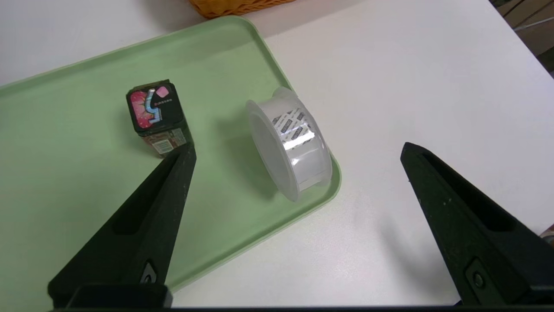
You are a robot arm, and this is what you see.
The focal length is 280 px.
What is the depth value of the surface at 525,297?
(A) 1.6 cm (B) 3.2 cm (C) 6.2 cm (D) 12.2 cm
(C) 6.2 cm

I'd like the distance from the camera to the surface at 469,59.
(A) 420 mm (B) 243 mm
(A) 420 mm

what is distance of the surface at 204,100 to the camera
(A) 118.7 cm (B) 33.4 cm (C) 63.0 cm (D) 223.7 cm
(B) 33.4 cm

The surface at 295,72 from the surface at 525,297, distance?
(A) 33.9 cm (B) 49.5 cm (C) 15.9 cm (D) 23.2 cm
(A) 33.9 cm

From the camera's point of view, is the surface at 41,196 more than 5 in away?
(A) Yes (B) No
(A) Yes

